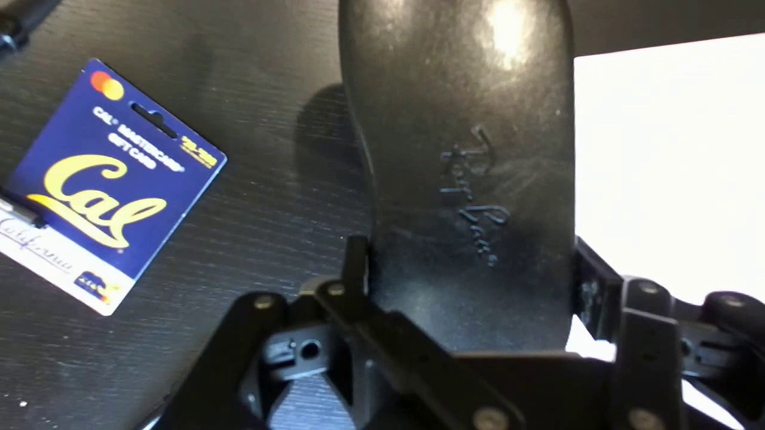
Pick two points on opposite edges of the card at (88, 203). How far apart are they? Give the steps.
Physical size ≈ 13.5 cm
Edge pixels: (36, 274), (161, 106)
Apparent size = √((161 − 36)² + (274 − 106)²) = 209 px
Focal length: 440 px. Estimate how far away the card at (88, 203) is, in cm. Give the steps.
Depth = focal length × physical size ÷ apparent size = 440 × 13.5 ÷ 209 = 28.4 cm
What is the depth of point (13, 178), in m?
0.27
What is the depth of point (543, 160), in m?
0.14
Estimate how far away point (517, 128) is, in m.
0.14
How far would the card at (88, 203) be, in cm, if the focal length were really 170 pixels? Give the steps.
Depth = focal length × physical size ÷ apparent size = 170 × 13.5 ÷ 209 = 11.0 cm
